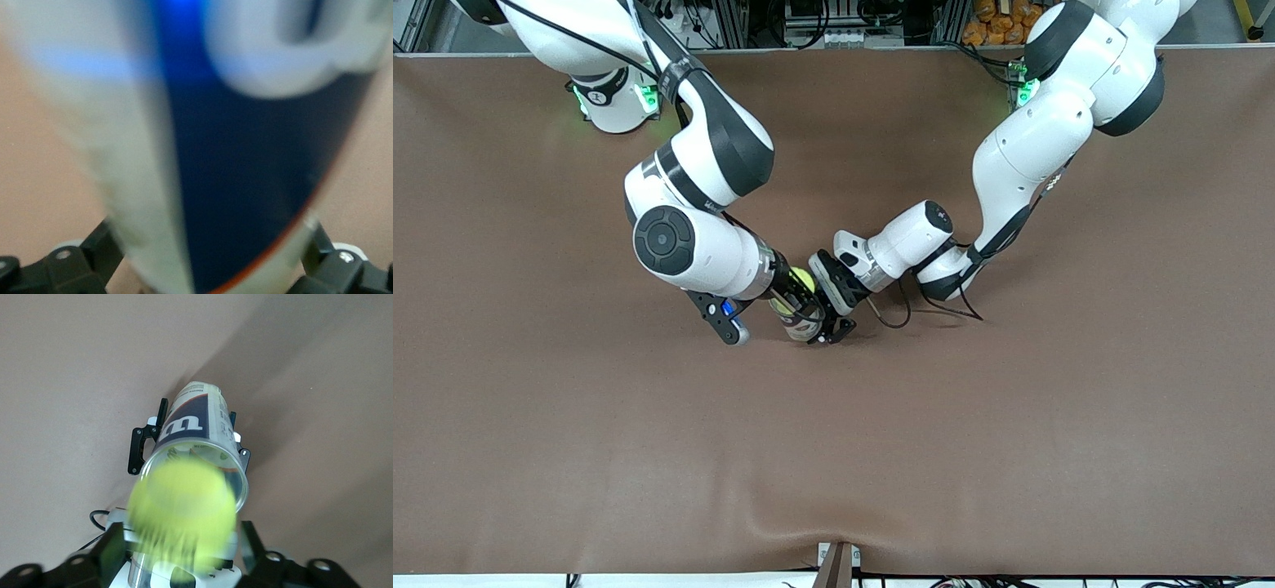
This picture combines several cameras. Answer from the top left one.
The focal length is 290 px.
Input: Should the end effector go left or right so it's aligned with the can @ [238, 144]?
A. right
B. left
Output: A
